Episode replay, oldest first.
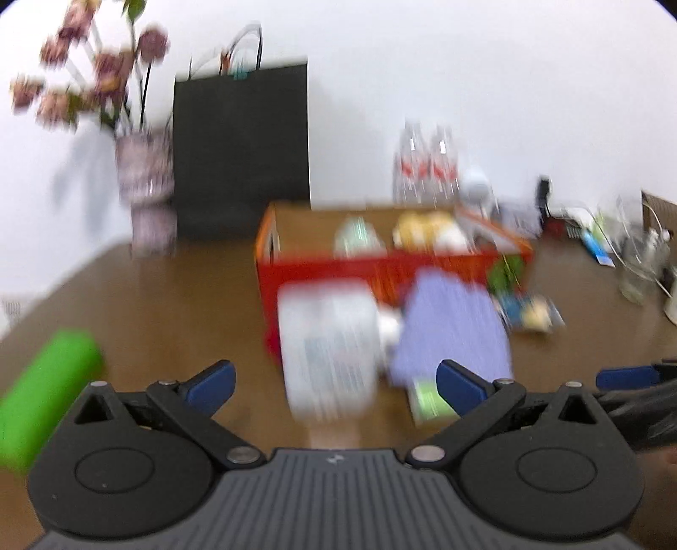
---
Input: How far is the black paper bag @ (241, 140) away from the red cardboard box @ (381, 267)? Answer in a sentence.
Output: Taking depth into account, the black paper bag @ (241, 140) and the red cardboard box @ (381, 267) are 351 millimeters apart.
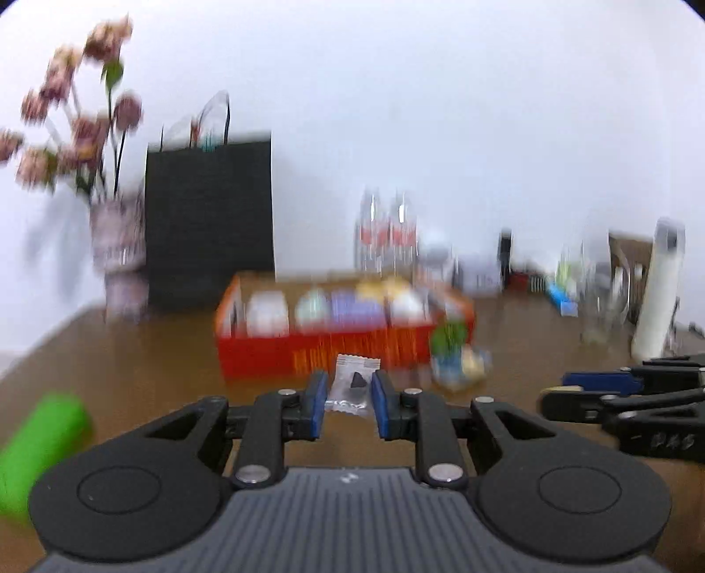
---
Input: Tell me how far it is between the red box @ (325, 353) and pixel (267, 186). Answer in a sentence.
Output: The Euclidean distance from the red box @ (325, 353) to pixel (267, 186) measures 333 millimeters.
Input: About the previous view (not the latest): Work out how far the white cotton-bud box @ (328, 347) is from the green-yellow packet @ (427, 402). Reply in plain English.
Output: Straight-line distance, the white cotton-bud box @ (328, 347) to the green-yellow packet @ (427, 402): 79 millimeters.
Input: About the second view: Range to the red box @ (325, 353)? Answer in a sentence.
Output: From the lens, the red box @ (325, 353) is about 377 millimeters away.
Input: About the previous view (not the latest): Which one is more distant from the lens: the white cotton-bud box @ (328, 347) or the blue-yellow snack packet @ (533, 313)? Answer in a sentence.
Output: Between the white cotton-bud box @ (328, 347) and the blue-yellow snack packet @ (533, 313), the one lying at greater depth is the blue-yellow snack packet.
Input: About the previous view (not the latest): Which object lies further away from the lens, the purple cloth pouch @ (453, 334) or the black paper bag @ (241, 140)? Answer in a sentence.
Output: Of the purple cloth pouch @ (453, 334) and the black paper bag @ (241, 140), the one sitting further away is the black paper bag.
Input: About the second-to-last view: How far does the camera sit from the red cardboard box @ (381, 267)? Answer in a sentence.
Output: In camera coordinates, the red cardboard box @ (381, 267) has a depth of 315 millimeters.
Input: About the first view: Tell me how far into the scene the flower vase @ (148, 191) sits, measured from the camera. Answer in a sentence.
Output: The range from the camera to the flower vase @ (148, 191) is 492 millimeters.
